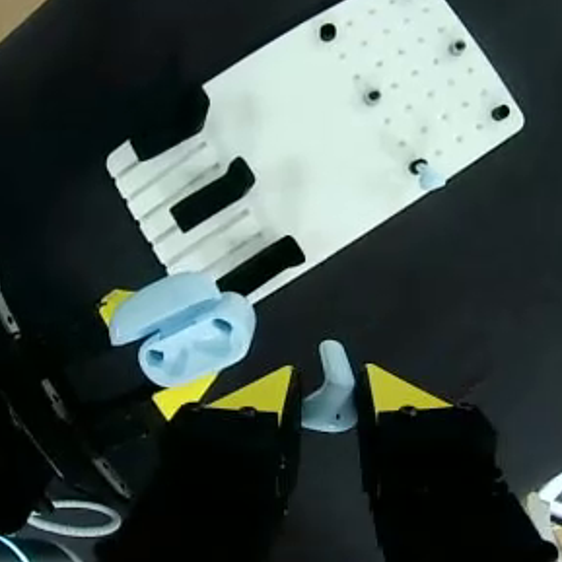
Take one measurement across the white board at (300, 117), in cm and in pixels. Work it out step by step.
Physical span ≈ 15.8 cm
Edge pixels: (260, 50), (368, 233)
Span in pixels = sqrt((368 - 260)^2 + (233 - 50)^2) = 212 px
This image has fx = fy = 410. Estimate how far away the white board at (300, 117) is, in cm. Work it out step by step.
Depth = focal length * physical span / span in pixels = 410 * 15.8 / 212 = 30.6 cm
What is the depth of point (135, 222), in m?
0.293
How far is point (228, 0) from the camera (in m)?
0.287
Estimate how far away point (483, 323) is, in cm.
31.2
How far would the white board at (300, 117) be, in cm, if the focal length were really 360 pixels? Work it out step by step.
Depth = focal length * physical span / span in pixels = 360 * 15.8 / 212 = 26.8 cm
